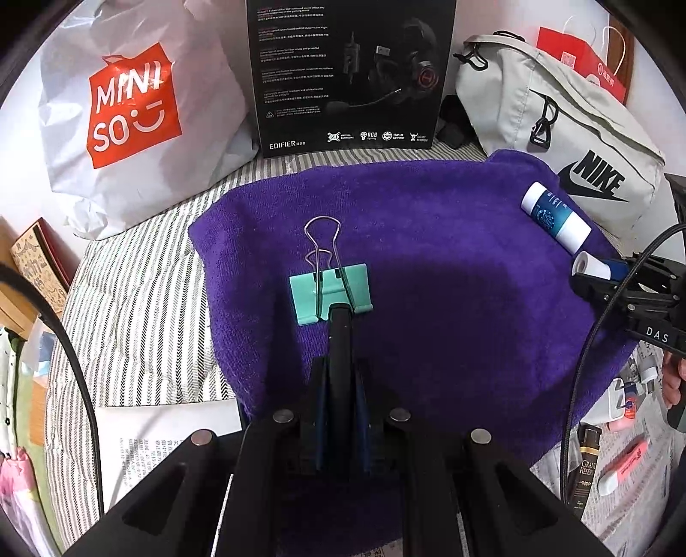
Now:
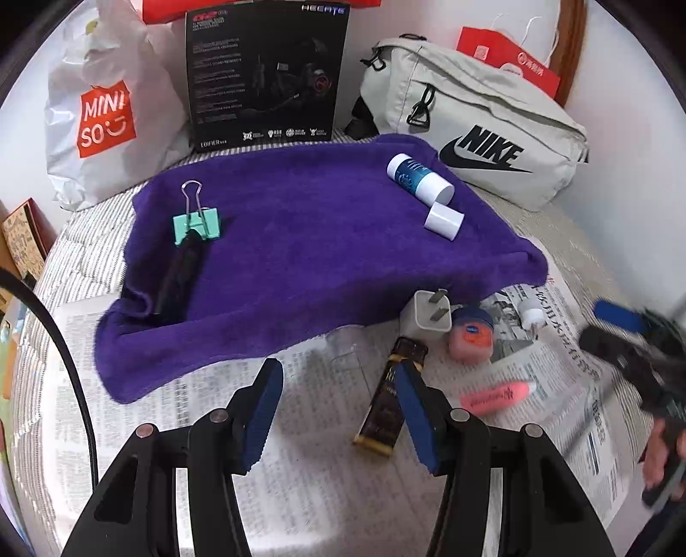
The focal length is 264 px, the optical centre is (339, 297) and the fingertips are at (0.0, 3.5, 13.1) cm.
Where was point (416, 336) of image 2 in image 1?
[600, 425]
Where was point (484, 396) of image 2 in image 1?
[626, 462]
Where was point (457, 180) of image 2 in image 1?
[585, 216]
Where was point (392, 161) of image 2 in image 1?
[529, 192]
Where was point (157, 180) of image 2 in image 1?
[228, 203]
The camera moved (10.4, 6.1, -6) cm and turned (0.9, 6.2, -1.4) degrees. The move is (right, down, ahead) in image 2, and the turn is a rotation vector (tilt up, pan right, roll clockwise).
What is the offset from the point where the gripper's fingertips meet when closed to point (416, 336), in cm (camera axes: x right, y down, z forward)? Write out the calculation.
Match in image 1: (600, 425)
Lens distortion: too large to triangulate
Depth ~ 16.2 cm
Right of the camera ~ 4.9 cm
Down from the camera ~ 2.5 cm
From the fingertips = (right, down, depth) - fingertips = (4.9, 2.5, 16.2) - (0.0, 3.5, 13.1) = (4.9, -1.0, 3.1) cm
Between the fingers? no
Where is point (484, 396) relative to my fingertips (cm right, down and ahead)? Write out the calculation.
Match in image 1: (626, 462)
Lens distortion: too large to triangulate
Depth ~ 14.3 cm
Right of the camera ~ 9.4 cm
Down from the camera ~ 6.4 cm
From the fingertips = (right, down, depth) - fingertips = (9.4, 6.4, 14.3) - (0.0, 3.5, 13.1) = (9.4, 2.9, 1.2) cm
Between the fingers? no
